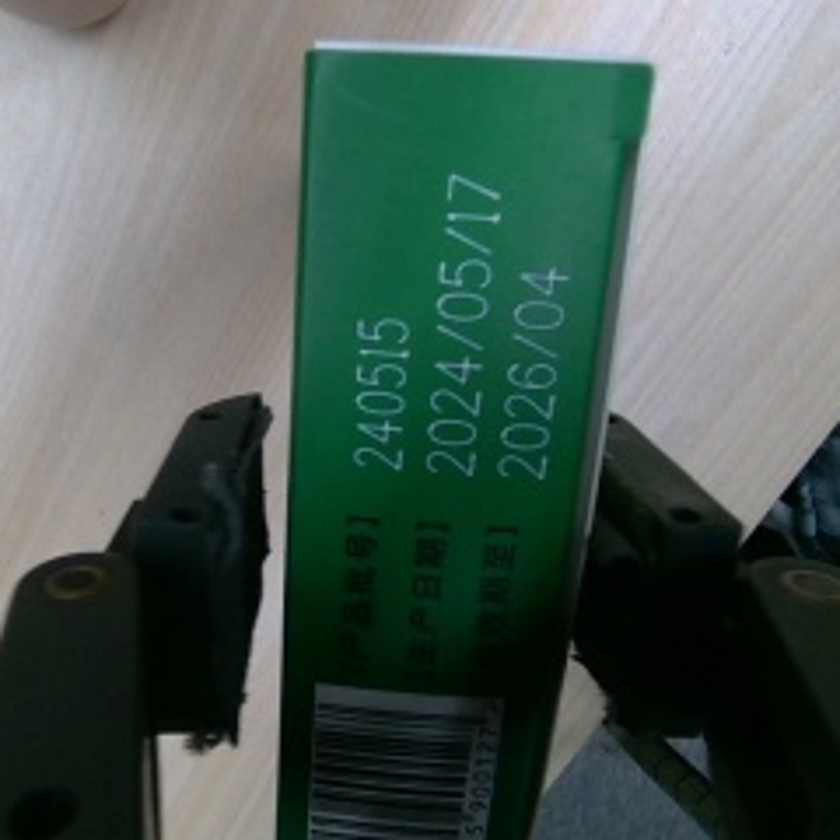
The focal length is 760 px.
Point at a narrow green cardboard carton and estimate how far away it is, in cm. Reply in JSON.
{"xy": [474, 148], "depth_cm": 6.6}
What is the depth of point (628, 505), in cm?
8.3
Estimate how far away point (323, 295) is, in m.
0.071
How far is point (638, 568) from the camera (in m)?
0.078
